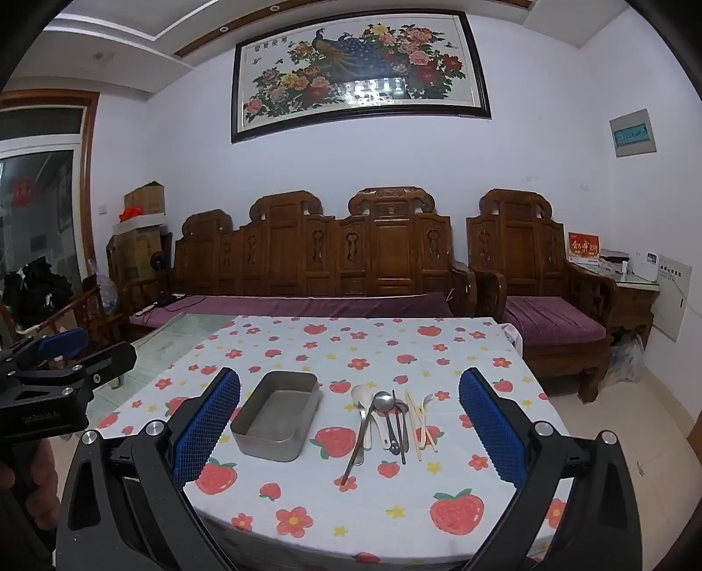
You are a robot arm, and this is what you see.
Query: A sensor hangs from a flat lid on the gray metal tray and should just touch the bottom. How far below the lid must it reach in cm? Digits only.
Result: 5.1
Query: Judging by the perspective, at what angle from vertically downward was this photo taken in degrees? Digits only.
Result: 75
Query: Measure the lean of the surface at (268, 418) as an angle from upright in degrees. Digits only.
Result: 89
